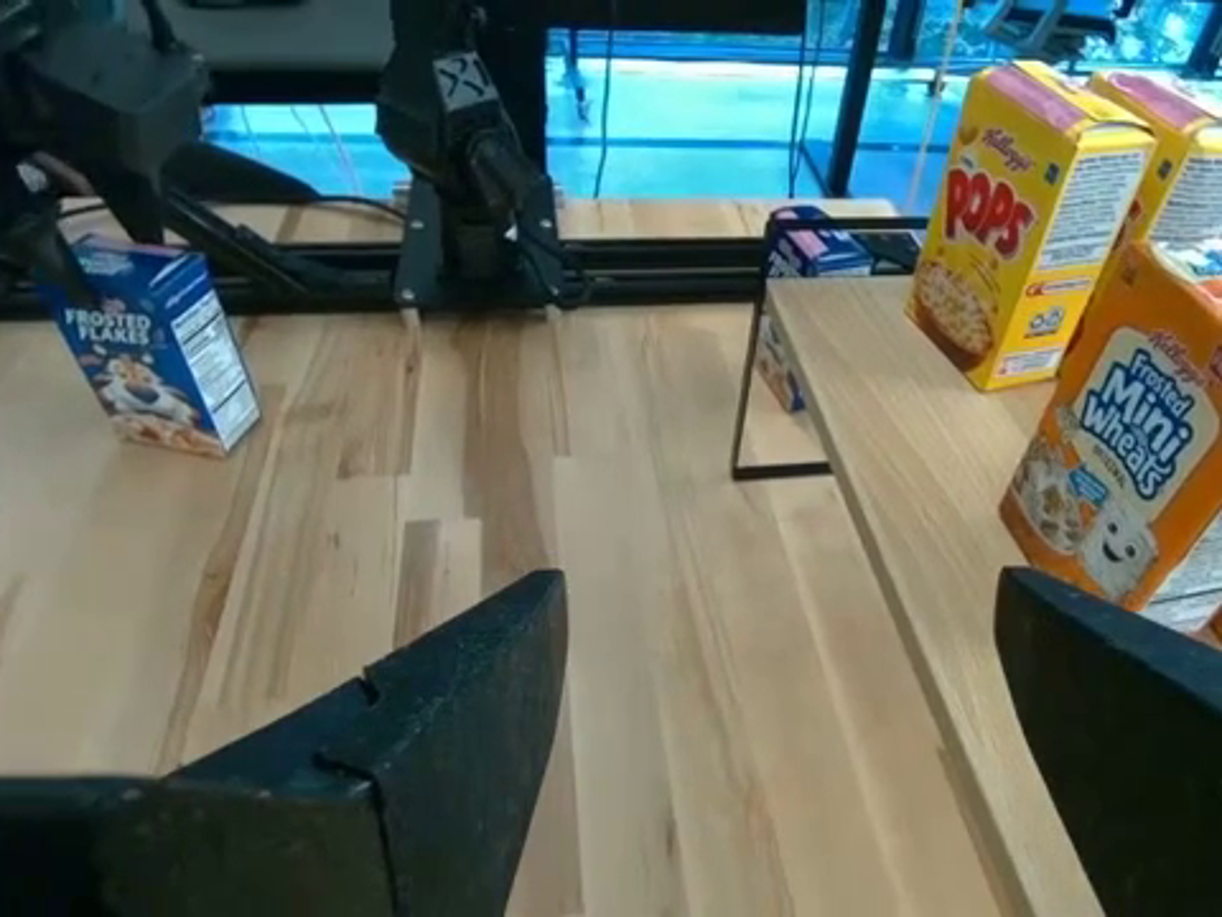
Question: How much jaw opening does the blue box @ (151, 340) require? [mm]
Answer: 88mm

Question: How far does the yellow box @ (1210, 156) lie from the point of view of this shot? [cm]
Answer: 32.0cm

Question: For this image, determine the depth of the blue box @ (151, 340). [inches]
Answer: 17.7in

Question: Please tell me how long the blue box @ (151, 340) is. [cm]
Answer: 12.9cm

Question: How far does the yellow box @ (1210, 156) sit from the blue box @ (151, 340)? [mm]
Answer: 523mm

